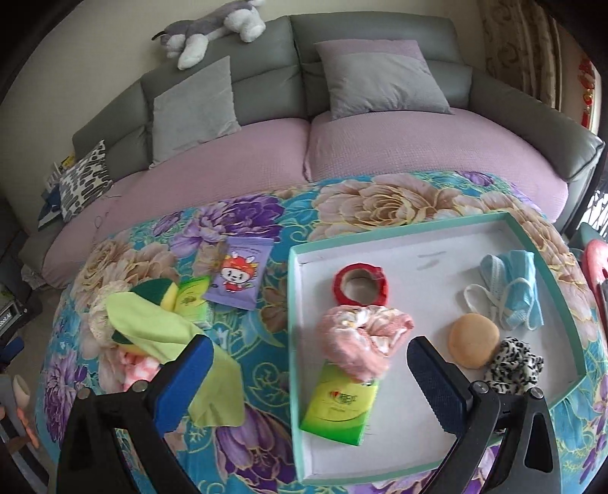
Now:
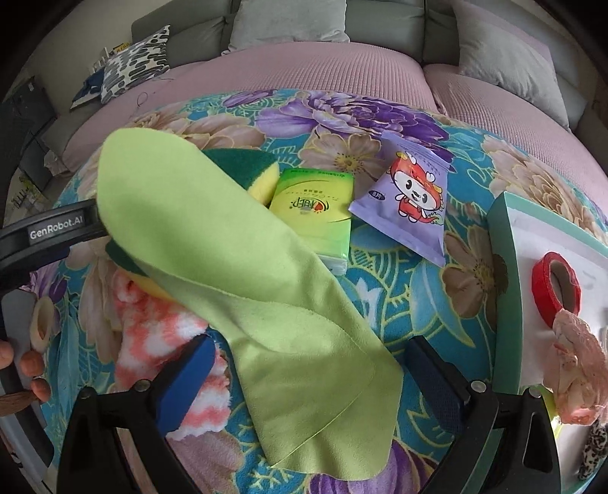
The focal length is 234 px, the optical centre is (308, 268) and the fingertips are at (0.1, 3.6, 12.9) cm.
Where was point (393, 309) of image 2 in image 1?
[234, 337]
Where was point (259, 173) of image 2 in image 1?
[164, 294]
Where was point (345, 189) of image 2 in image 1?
[204, 286]
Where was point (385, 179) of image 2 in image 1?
[217, 275]
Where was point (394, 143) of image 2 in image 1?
[229, 246]
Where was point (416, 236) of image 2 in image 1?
[238, 298]
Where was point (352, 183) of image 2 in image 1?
[208, 281]
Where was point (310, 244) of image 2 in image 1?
[189, 318]
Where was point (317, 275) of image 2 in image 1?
[193, 331]
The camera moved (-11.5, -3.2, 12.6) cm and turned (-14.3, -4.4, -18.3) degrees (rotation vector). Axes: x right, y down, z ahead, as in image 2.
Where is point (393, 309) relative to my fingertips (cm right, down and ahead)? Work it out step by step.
Same point in image 1: (234, 337)
Lens distortion: too large to triangulate
Depth ≈ 11.7 cm
Right of the camera ≈ 4.5 cm
Down from the camera ≈ 2.2 cm
From the fingertips = (right, down, depth) - fingertips = (4.5, 2.2, 11.7) - (0.1, 3.6, 12.9) = (4.4, -1.4, -1.2) cm
Is that point where the fingertips would close? maybe
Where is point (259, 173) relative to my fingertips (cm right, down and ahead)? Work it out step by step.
Same point in image 1: (164, 294)
Lens distortion: too large to triangulate
Depth ≈ 11.7 cm
Right of the camera ≈ -2.6 cm
Down from the camera ≈ -5.2 cm
From the fingertips = (right, down, depth) - fingertips = (-2.6, -5.2, 11.7) - (0.1, 3.6, 12.9) = (-2.7, -8.8, -1.2) cm
Is that point where the fingertips would close? no
